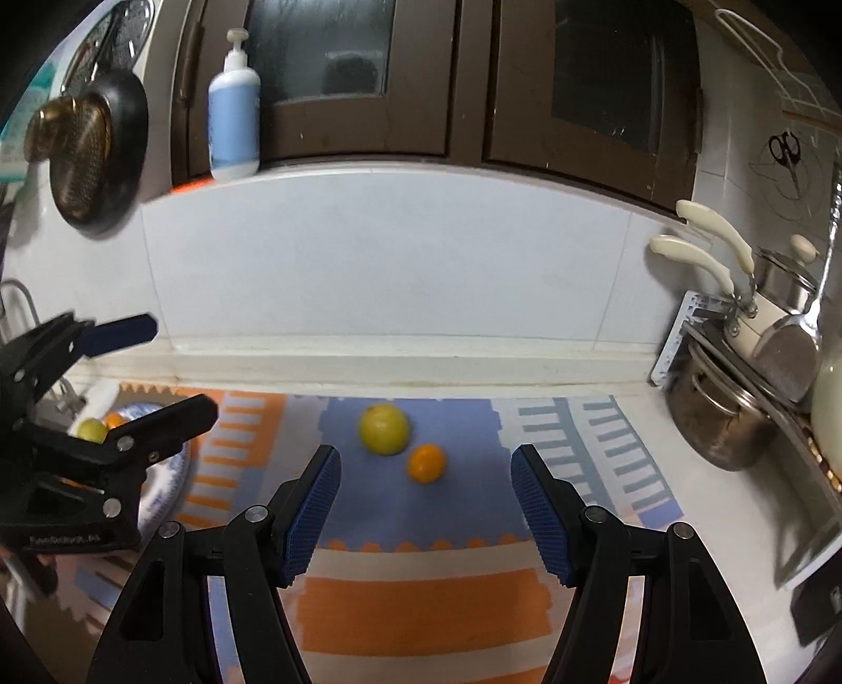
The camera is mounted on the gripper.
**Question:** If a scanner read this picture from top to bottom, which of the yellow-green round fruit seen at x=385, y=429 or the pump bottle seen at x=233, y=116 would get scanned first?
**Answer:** The pump bottle

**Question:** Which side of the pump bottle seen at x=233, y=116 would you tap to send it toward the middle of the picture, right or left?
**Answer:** Left

